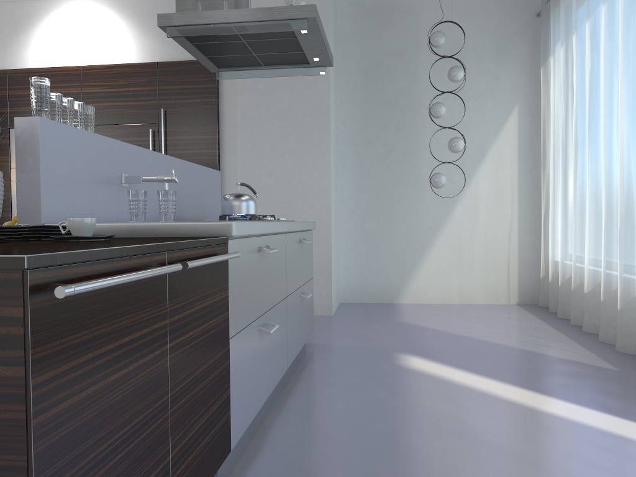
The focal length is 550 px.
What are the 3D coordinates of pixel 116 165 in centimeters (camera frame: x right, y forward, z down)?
(-94, 258, -34)

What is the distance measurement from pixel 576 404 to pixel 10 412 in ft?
8.50

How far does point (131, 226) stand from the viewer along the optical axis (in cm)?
198

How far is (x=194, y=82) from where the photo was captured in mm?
5372

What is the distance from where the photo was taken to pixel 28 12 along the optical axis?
5.63m

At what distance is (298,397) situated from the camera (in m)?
2.85

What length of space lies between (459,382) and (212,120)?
11.5 ft

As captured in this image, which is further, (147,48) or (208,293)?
(147,48)

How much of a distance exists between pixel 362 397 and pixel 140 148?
1.72 m

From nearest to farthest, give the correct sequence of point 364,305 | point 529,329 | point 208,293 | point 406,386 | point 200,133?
point 208,293 < point 406,386 < point 529,329 < point 200,133 < point 364,305

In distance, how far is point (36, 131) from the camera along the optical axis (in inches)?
79.3

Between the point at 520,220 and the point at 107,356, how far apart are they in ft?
18.0

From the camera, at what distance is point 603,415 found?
2540mm

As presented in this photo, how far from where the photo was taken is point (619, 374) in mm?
3212

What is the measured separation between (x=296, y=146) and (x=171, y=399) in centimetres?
412

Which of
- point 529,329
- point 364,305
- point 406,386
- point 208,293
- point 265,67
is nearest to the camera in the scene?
point 208,293

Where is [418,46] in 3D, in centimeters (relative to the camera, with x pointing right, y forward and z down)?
(109, 599, -209)

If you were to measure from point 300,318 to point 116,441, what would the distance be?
2.39 metres

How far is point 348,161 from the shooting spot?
20.1 feet

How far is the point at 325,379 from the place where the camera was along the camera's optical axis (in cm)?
317

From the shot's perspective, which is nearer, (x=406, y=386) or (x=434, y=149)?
(x=406, y=386)

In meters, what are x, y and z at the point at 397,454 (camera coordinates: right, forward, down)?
(0.31, 2.14, 0.84)

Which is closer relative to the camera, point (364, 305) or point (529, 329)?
point (529, 329)
